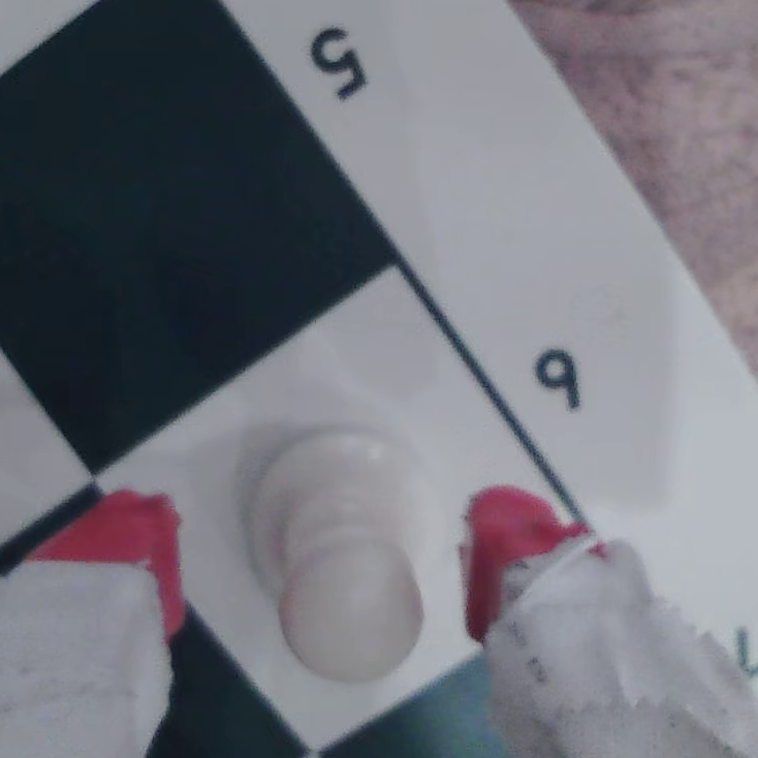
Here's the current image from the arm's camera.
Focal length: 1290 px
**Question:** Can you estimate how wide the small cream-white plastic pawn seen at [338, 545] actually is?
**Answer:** I'd put it at 1.8 centimeters.

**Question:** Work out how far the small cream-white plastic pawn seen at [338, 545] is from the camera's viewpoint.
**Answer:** About 10.0 centimeters from the camera.

